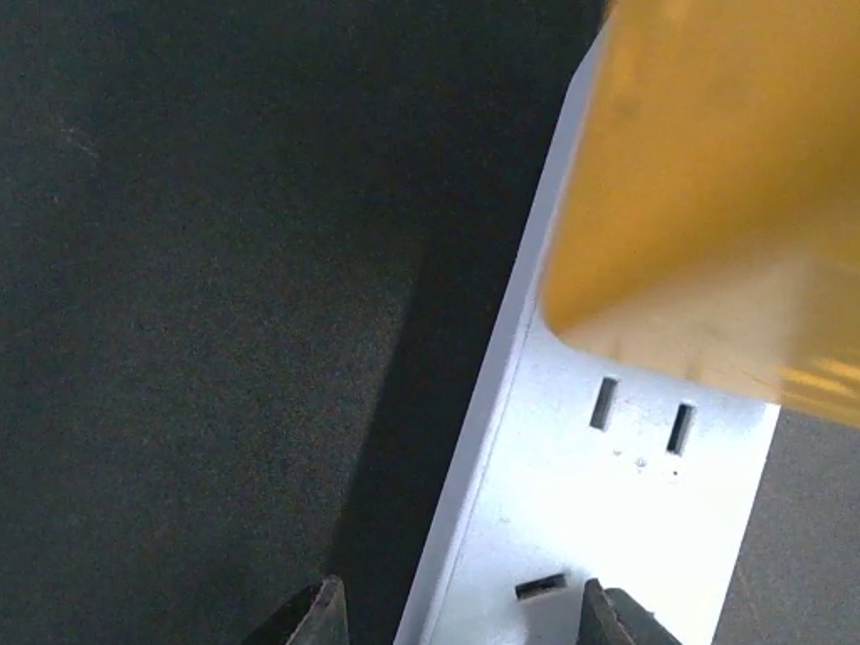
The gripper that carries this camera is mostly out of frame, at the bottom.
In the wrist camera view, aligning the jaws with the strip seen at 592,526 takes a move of two centimetres to the right and one centimetre up.
